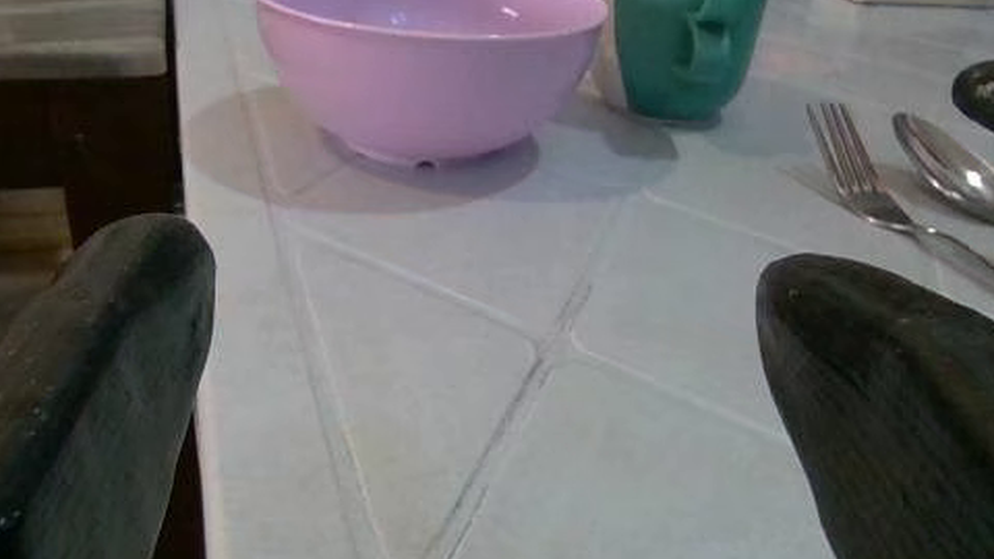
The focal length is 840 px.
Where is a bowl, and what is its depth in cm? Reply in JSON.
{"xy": [425, 59], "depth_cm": 28.2}
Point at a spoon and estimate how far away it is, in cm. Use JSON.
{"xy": [953, 168], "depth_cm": 35.2}
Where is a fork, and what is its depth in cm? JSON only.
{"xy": [843, 152], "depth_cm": 35.9}
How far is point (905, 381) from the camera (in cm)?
7.3
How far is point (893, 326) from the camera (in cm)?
7.7
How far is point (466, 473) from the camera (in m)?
0.207
